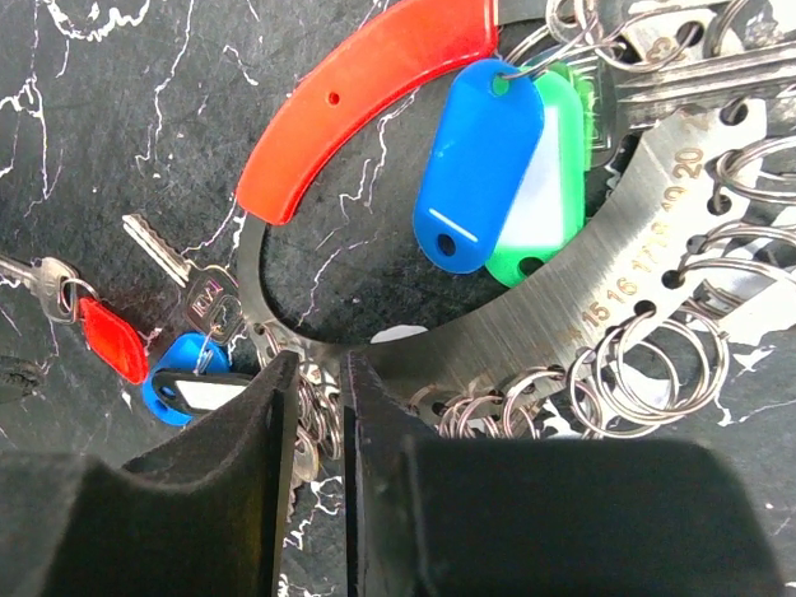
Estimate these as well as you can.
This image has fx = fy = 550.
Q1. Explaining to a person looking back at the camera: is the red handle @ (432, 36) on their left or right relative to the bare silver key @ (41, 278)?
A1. left

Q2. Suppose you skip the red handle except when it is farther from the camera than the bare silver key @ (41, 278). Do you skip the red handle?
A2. yes

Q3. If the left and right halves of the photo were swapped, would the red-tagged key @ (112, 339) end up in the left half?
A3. no

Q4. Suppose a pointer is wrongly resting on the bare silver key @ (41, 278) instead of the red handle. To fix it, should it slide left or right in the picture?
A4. right

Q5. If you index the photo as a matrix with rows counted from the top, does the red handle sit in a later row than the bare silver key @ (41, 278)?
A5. no

